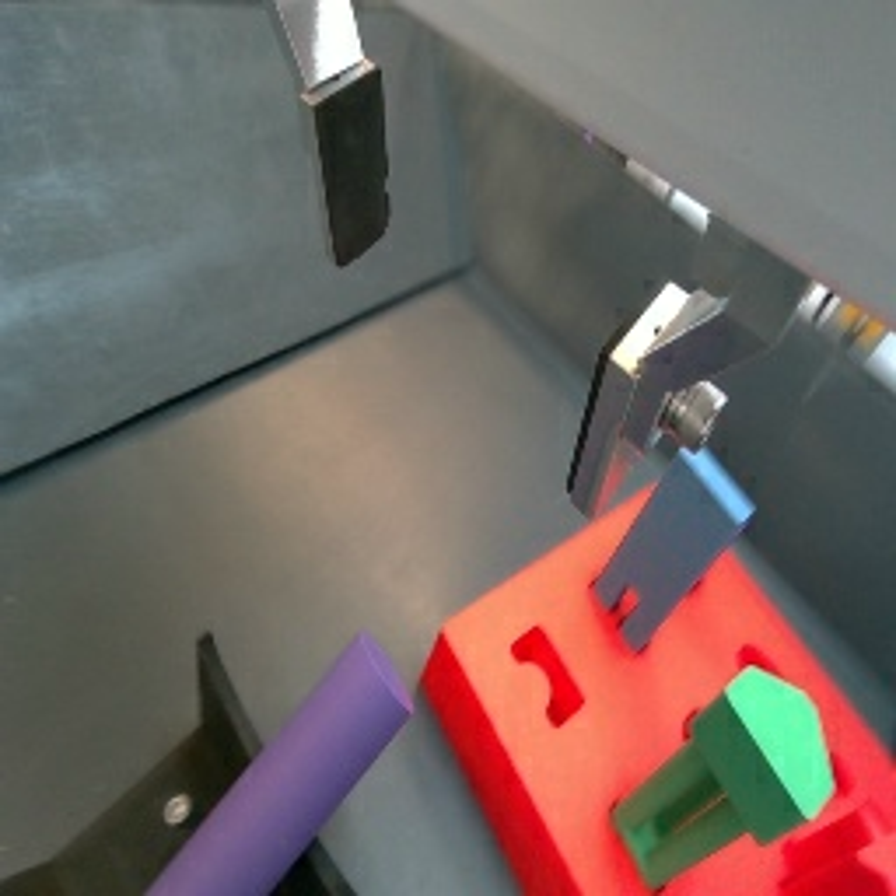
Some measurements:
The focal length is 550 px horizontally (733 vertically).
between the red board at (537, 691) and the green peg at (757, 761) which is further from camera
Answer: red board
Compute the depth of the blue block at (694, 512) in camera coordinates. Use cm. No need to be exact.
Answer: 28
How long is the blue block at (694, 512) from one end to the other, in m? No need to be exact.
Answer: 0.10
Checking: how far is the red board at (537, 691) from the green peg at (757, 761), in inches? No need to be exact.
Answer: 5
